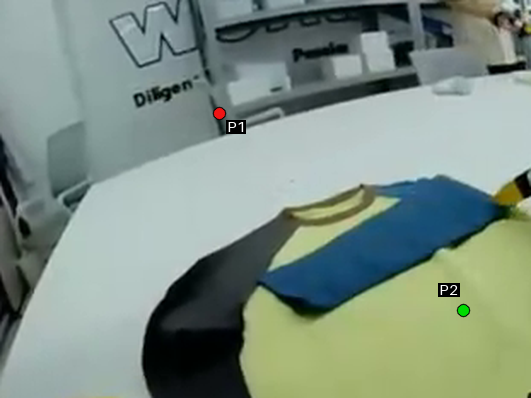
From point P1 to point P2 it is 2.602 metres.
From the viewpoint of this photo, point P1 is 2.694 metres away.
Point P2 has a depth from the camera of 0.252 metres.
